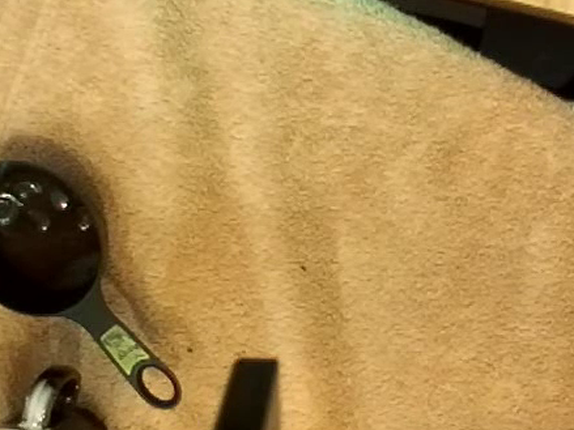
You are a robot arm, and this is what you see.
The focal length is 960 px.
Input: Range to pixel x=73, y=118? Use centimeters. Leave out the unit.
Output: 59.4
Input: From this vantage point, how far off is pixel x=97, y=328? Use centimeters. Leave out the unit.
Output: 55.6
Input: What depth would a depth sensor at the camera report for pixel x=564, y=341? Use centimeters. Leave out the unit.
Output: 55.2
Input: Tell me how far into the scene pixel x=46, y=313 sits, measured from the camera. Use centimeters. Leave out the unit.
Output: 56.0
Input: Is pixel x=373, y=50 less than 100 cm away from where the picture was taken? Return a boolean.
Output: true
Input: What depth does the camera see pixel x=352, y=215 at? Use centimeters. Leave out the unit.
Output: 56.9
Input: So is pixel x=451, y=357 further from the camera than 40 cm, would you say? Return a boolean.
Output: true
